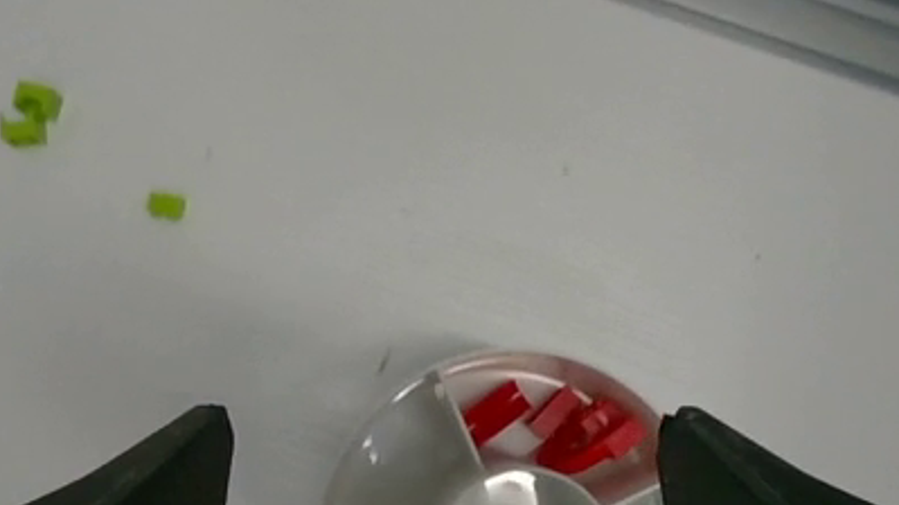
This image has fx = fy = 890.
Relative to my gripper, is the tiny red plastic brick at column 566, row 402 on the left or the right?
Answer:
right
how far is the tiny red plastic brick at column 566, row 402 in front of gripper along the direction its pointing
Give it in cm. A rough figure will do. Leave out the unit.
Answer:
13
